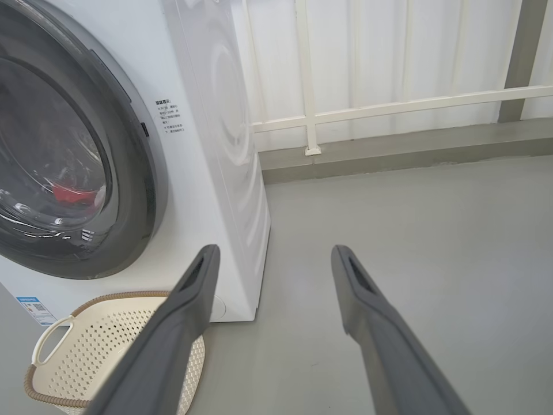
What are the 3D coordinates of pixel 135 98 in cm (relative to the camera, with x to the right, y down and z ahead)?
(-19.1, -14.8, 37.1)

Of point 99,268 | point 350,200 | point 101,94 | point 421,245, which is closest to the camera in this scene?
point 101,94

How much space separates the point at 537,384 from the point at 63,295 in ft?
2.997

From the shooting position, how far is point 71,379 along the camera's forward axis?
51.9cm

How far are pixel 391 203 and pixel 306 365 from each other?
60.8 centimetres

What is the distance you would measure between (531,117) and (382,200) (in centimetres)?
82.6

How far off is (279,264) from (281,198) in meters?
0.357

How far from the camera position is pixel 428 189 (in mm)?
980

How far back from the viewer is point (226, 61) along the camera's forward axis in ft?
1.867

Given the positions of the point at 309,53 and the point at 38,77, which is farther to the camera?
the point at 309,53

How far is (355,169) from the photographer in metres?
1.158

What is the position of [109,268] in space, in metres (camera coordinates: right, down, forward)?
(-0.296, 0.109, 0.487)

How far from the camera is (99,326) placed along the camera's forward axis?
58.9cm

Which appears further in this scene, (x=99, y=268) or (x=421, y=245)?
(x=421, y=245)

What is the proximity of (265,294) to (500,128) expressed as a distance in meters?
1.162

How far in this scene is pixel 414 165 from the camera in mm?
1138

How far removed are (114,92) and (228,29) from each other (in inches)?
14.99

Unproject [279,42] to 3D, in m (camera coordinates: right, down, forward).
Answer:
(0.007, -0.629, 1.071)

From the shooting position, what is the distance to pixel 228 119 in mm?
551

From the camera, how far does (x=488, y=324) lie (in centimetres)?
54.8

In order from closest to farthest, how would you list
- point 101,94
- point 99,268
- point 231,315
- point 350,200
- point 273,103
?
point 101,94, point 99,268, point 231,315, point 350,200, point 273,103

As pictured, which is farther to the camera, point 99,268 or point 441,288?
point 441,288

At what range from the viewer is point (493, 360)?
48.8cm
